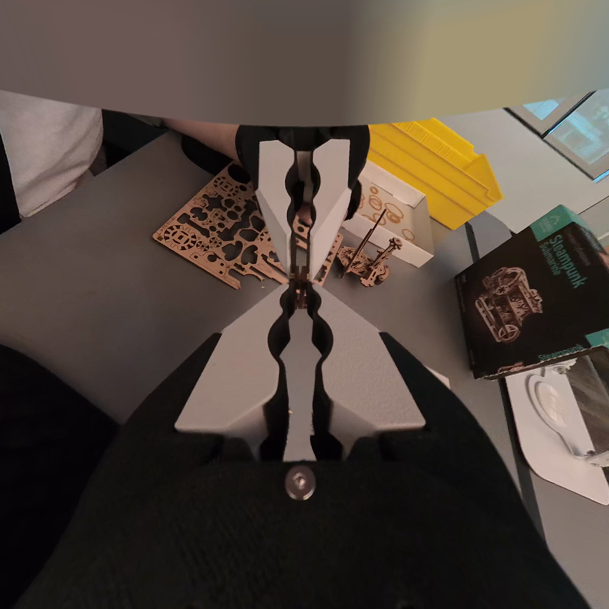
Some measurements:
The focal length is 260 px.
In this image, is the part-built wooden model seen at (x=369, y=263) over 800 millimetres away from the camera?
=> no
When you look at this picture and think about how far things are from the camera, which would you say is nearer, the surface at (x=521, y=469) or the surface at (x=293, y=151)? Answer in a sentence.
=> Of the surface at (x=293, y=151) and the surface at (x=521, y=469), the one nearer the lens is the surface at (x=293, y=151).
Would you say the cut-out plywood sheet seen at (x=211, y=237) sits under 200 millimetres away from the camera?
=> no
If I'm looking through this camera, how far away is the surface at (x=404, y=259)? Answer in a sentence.
=> The image puts the surface at (x=404, y=259) at a depth of 432 millimetres.
